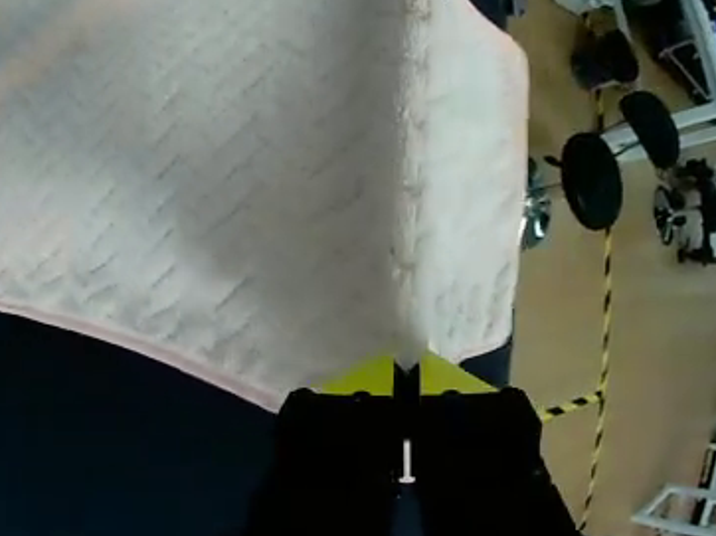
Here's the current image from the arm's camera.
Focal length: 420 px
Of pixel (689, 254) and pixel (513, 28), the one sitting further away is pixel (689, 254).
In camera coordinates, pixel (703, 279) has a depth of 7 feet.
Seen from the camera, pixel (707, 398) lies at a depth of 7 feet.
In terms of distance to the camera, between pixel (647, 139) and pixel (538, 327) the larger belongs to pixel (538, 327).
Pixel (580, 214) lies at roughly 3 feet from the camera.
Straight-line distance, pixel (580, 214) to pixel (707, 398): 8 feet.
